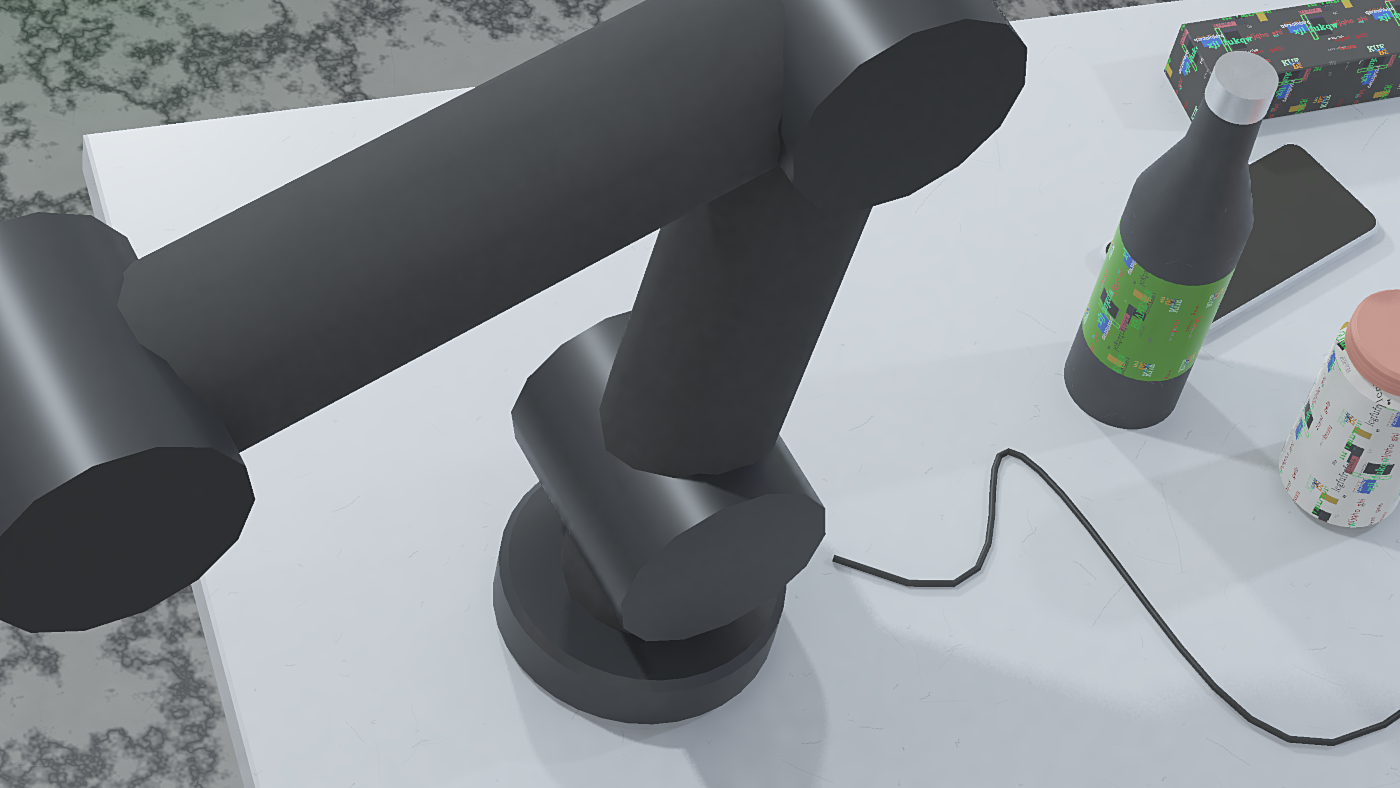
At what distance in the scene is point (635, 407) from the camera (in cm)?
150.4

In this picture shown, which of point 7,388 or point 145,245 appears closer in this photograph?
point 7,388

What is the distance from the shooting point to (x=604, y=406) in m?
1.533

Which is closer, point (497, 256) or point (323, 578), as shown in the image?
point (497, 256)

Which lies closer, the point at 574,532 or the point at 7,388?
the point at 7,388

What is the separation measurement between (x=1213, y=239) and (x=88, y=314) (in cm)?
62.8

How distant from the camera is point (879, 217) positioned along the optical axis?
183.3 cm

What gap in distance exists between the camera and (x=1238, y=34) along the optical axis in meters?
1.900

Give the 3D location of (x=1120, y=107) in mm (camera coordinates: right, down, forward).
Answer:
(228, -155, 1908)

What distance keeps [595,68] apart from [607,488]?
28.1 centimetres

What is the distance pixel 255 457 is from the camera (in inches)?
66.09

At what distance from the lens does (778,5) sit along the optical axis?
4.318ft

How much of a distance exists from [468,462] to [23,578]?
19.21 inches

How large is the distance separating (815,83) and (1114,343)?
0.466 meters

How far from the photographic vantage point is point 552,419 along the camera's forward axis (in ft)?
5.101

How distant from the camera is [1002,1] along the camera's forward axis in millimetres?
3281

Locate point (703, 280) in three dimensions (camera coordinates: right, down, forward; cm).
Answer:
(0.1, -4.6, 143.1)

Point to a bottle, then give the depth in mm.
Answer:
[1172,256], 1669 mm
